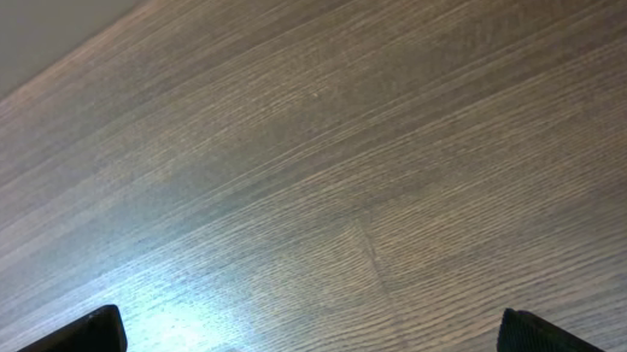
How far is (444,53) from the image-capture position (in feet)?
0.946

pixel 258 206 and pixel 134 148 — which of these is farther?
pixel 134 148

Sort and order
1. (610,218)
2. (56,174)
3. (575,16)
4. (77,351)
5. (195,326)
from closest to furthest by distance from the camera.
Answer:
1. (77,351)
2. (610,218)
3. (575,16)
4. (195,326)
5. (56,174)

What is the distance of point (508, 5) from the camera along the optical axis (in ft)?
0.922

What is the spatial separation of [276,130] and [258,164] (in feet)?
0.101

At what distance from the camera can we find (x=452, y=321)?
0.251m

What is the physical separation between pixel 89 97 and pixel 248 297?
25.8 cm

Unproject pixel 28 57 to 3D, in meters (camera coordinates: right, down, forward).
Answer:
(-0.283, -0.118, 0.394)

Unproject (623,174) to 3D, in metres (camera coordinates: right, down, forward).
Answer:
(0.194, -0.001, 0.238)

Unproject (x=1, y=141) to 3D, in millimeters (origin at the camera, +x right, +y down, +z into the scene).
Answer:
(-327, -36, 415)

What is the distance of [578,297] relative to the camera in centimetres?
23.2

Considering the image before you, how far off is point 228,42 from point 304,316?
240 mm

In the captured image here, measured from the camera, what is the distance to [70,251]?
14.14 inches

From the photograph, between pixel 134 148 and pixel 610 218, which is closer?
pixel 610 218

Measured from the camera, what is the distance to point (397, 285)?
10.48 inches

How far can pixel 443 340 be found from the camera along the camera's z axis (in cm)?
25.0

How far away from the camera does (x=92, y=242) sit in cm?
35.3

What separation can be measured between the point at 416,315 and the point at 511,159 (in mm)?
123

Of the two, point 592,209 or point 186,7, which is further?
point 186,7

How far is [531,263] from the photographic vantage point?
244 mm

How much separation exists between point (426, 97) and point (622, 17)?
0.447ft

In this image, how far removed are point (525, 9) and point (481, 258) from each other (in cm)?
18.0

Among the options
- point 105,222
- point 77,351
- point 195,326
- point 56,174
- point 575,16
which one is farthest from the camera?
point 56,174
